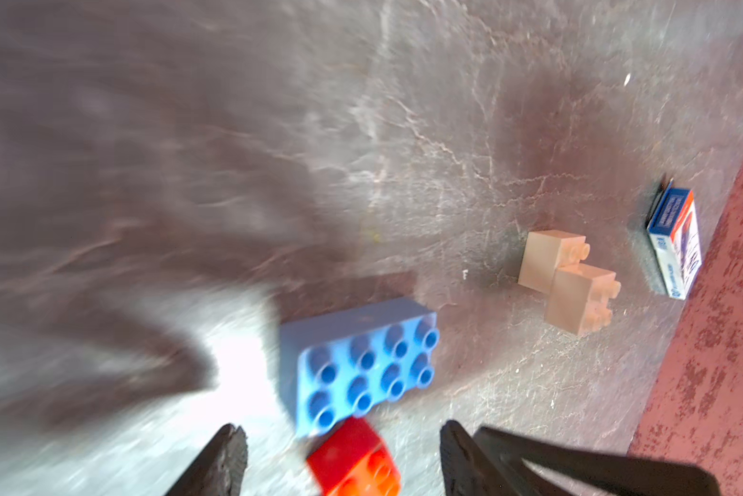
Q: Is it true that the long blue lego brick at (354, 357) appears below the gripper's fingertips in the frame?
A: No.
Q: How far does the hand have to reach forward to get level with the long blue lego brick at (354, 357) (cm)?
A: 2.3 cm.
